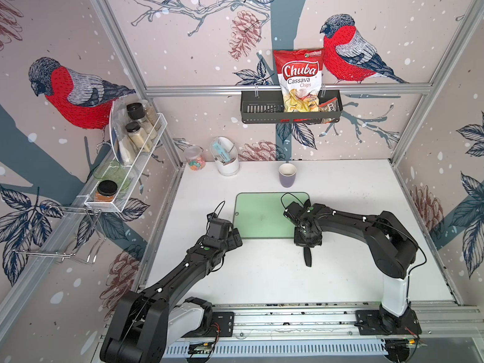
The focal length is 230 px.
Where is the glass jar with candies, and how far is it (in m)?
(195, 156), 1.148 m
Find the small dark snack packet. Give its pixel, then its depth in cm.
(333, 105), 87.6 cm
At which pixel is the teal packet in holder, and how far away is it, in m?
(224, 155), 1.061 m
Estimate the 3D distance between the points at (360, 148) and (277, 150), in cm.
45.6
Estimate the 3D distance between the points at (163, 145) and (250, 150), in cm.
43.6
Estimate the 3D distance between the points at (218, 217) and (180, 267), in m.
0.264
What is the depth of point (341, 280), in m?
0.837
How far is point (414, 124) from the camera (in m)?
1.065
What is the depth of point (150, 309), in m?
0.415
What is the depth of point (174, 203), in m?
1.070
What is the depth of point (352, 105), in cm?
105.8
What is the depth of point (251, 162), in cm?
124.4
